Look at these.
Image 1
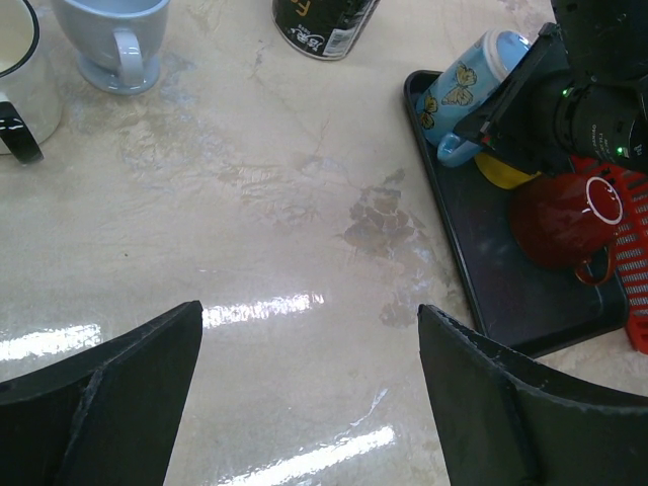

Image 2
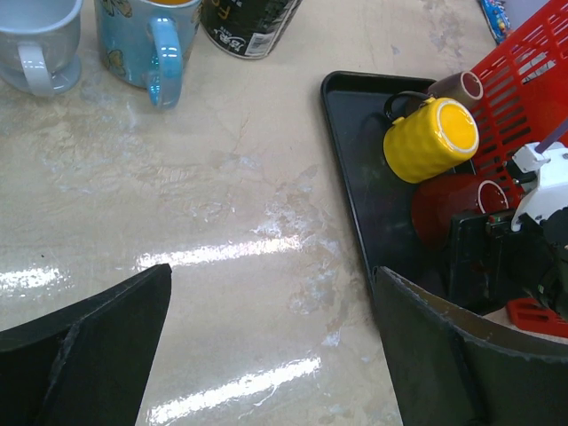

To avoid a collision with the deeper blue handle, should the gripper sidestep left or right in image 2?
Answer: right
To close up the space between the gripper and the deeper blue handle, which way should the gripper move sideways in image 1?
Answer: right
